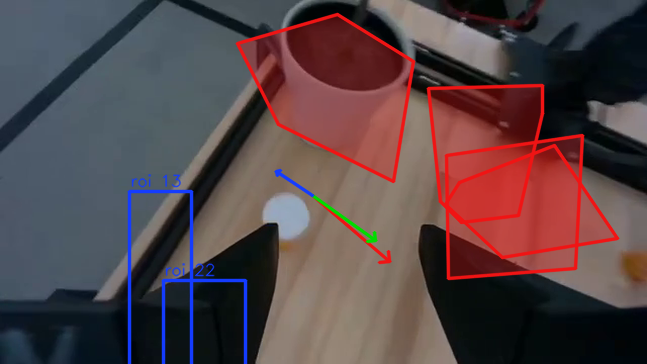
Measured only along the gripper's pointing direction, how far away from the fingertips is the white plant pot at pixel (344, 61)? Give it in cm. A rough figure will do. About 26 cm, forward only.
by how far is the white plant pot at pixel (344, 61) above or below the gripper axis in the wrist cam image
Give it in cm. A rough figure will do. Looks like 6 cm up.
